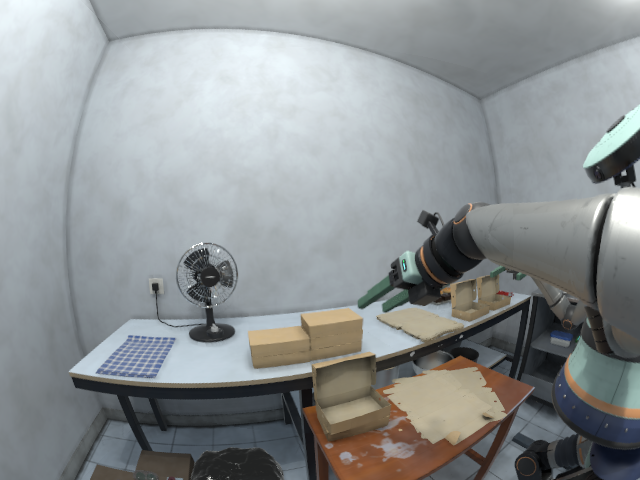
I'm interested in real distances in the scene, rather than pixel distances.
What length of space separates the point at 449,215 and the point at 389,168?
0.638m

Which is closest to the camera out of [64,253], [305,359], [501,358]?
[305,359]

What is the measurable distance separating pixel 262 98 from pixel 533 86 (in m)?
2.348

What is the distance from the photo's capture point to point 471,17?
36.44 inches

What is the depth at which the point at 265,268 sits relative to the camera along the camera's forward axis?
4.192 ft

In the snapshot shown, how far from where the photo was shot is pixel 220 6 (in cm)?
93.6

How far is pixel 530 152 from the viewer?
5.045 feet

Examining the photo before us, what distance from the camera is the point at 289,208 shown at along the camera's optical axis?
4.327 feet

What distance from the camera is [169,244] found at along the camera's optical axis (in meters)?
1.111

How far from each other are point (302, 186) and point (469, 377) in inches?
48.70

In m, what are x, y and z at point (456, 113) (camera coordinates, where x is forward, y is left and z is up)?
(1.794, -1.238, 1.148)

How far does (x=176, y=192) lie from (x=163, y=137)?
33.5 cm

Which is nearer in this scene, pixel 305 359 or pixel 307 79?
pixel 305 359

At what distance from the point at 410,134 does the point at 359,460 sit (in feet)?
6.050

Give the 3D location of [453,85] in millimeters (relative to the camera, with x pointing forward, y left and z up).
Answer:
(1810, -1290, 1493)

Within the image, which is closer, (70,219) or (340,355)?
(340,355)

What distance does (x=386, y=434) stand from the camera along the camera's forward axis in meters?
0.530

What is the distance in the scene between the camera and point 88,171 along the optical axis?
3.032ft

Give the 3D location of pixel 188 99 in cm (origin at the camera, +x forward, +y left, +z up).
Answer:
(111.5, 75.5, 80.7)

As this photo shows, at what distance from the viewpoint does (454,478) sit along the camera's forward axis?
64.8 cm

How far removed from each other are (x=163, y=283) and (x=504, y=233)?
4.485 feet

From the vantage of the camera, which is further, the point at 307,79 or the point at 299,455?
the point at 307,79

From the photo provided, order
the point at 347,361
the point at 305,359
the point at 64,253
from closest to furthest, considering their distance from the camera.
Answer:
1. the point at 347,361
2. the point at 305,359
3. the point at 64,253
